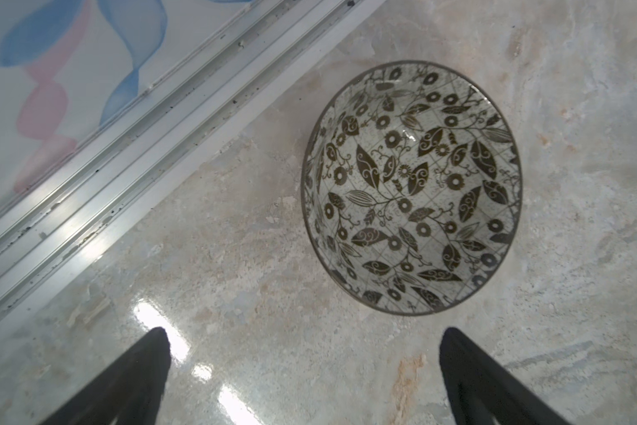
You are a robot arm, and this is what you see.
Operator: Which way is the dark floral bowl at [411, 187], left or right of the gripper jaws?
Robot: right
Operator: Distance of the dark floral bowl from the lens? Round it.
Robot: about 18 centimetres
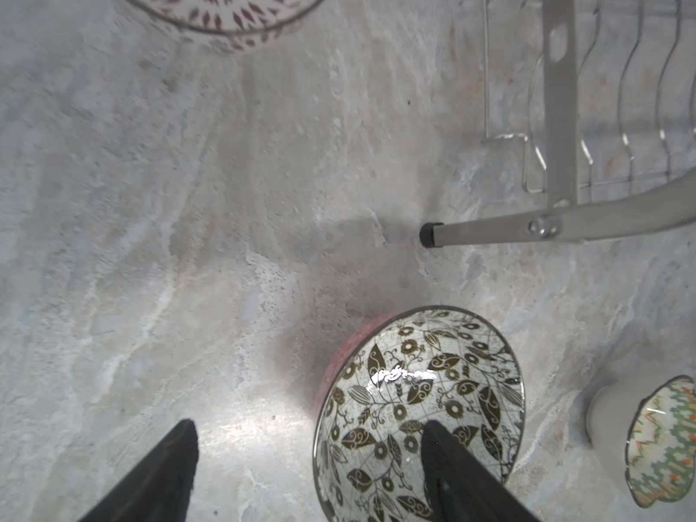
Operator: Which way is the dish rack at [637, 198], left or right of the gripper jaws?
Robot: right
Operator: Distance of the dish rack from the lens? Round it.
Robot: about 8 centimetres
